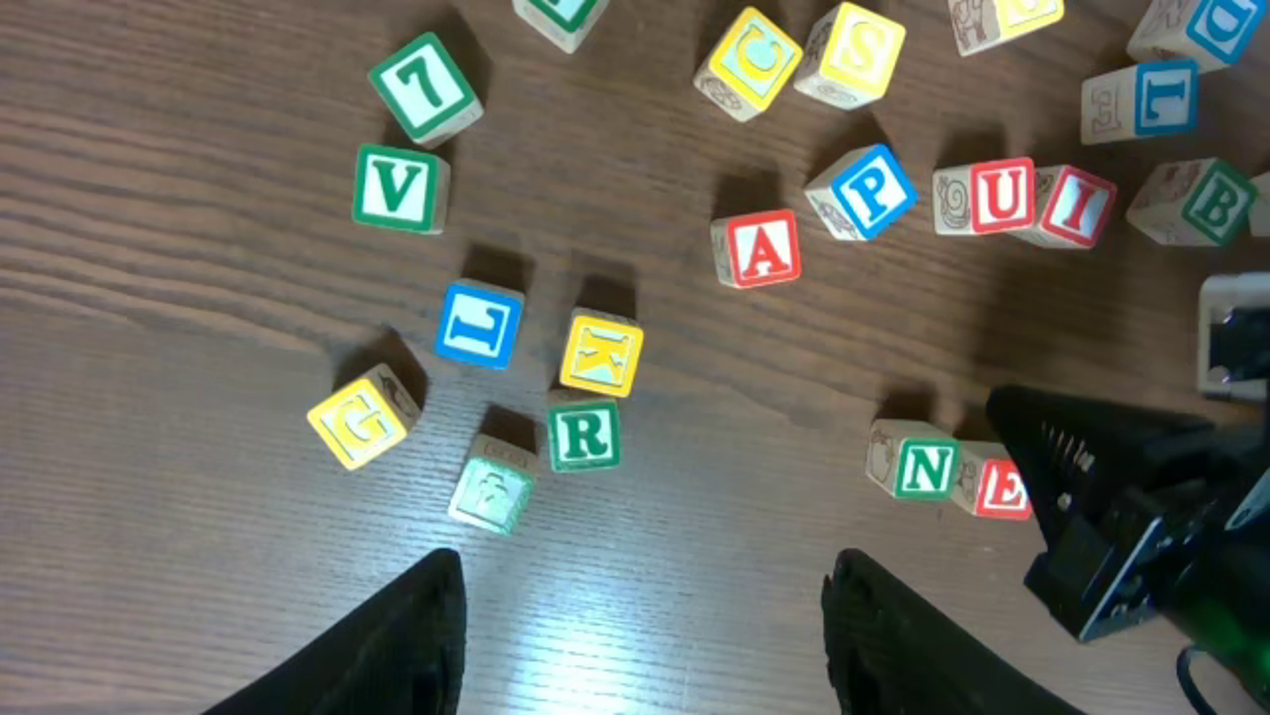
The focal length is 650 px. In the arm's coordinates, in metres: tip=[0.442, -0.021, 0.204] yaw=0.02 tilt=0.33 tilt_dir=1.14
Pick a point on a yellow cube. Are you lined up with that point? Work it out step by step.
Yellow cube: at (606, 336)
Where the gripper would land: (573, 370)
Offset right in the picture ~ 0.013 m
Offset up in the picture ~ 0.015 m
Picture right, in the arm's axes = (cos(yaw), sin(yaw)) = (cos(0.02), sin(0.02)) = (1.000, 0.020)
Picture up, in the arm's axes = (-sin(yaw), cos(yaw)) = (-0.020, 1.000)
Move = offset right * picture right + offset up * picture up = 0.013 * (1.000, 0.020) + 0.015 * (-0.020, 1.000) = (0.013, 0.015) m
New position = tip + move = (0.442, -0.021) + (0.013, 0.015) = (0.455, -0.006) m
Distance to move = sqrt(0.013**2 + 0.015**2) = 0.01985 m
Lined up (within 0.02 m)? 0.01985 < 0.02, so yes
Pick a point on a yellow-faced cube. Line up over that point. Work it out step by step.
Yellow-faced cube: at (858, 38)
Where the gripper would land: (573, 370)
Offset right in the picture ~ 0.115 m
Offset up in the picture ~ 0.136 m
Picture right, in the arm's axes = (cos(yaw), sin(yaw)) = (cos(0.02), sin(0.02)) = (1.000, 0.020)
Picture up, in the arm's axes = (-sin(yaw), cos(yaw)) = (-0.020, 1.000)
Move = offset right * picture right + offset up * picture up = 0.115 * (1.000, 0.020) + 0.136 * (-0.020, 1.000) = (0.112, 0.138) m
New position = tip + move = (0.442, -0.021) + (0.112, 0.138) = (0.554, 0.117) m
Distance to move = sqrt(0.112**2 + 0.138**2) = 0.178 m
Lined up before the move (within 0.02 m)? 0.178 >= 0.02, so no
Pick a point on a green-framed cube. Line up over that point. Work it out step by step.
Green-framed cube: at (403, 177)
Where the gripper would land: (573, 370)
Offset right in the picture ~ -0.065 m
Offset up in the picture ~ 0.076 m
Picture right, in the arm's axes = (cos(yaw), sin(yaw)) = (cos(0.02), sin(0.02)) = (1.000, 0.020)
Picture up, in the arm's axes = (-sin(yaw), cos(yaw)) = (-0.020, 1.000)
Move = offset right * picture right + offset up * picture up = -0.065 * (1.000, 0.020) + 0.076 * (-0.020, 1.000) = (-0.067, 0.075) m
New position = tip + move = (0.442, -0.021) + (-0.067, 0.075) = (0.375, 0.054) m
Distance to move = sqrt((-0.067)**2 + 0.075**2) = 0.101 m
Lined up before the move (within 0.02 m)? 0.101 >= 0.02, so no
